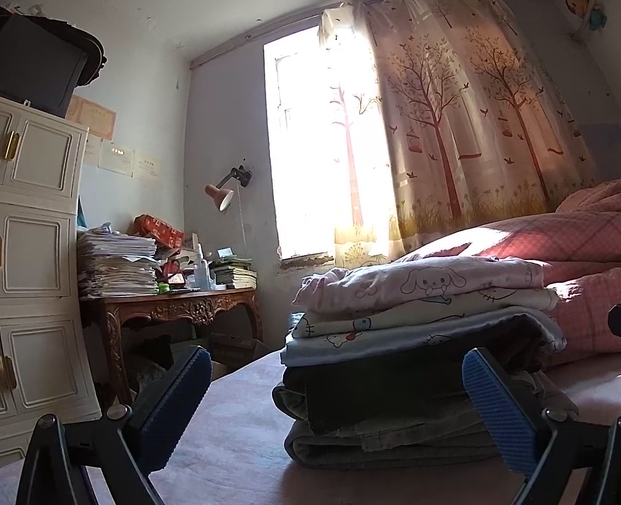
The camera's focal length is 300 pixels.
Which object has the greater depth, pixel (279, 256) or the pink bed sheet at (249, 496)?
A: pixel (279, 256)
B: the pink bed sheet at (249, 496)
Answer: A
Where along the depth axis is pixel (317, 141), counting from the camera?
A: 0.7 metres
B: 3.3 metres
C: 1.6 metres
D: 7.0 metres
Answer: C
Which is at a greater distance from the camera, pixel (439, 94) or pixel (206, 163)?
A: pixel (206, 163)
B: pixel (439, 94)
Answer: A
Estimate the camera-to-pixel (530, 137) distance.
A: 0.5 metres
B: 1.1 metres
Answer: B
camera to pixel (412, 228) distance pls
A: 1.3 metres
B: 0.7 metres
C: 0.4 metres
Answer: A
